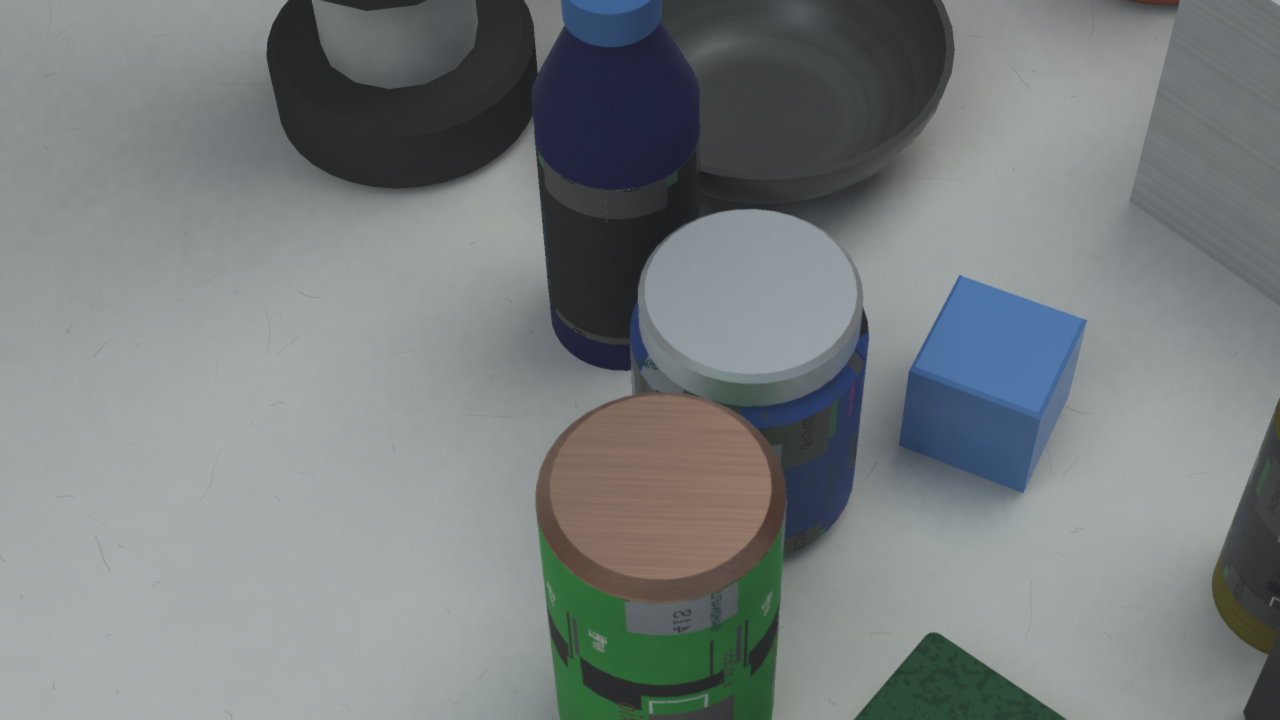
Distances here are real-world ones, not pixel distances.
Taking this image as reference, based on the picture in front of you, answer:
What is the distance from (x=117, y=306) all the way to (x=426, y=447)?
0.131 m

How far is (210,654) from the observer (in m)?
0.648

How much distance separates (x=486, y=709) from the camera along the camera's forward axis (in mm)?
634

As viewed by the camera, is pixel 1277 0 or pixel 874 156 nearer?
pixel 1277 0

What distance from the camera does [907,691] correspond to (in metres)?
0.604

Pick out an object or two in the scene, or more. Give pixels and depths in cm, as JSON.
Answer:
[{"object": "can", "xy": [662, 561], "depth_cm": 52.3}, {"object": "block", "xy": [990, 382], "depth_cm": 65.1}]

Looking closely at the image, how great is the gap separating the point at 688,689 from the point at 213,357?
24.6 centimetres

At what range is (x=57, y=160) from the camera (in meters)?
0.779

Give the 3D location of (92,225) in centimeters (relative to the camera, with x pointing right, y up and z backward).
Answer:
(-20.2, 5.0, -75.9)

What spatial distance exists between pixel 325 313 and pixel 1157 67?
334mm

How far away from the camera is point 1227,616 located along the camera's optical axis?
644 mm

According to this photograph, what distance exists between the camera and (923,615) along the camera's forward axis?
651 mm

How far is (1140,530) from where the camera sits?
66.9cm

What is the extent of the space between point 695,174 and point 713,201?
3.99 inches

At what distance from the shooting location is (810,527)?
653 millimetres

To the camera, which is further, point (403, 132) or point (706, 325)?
point (403, 132)

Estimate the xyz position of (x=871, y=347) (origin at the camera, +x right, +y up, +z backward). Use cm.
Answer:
(8.1, 0.4, -71.7)

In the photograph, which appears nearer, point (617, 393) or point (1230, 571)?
point (1230, 571)
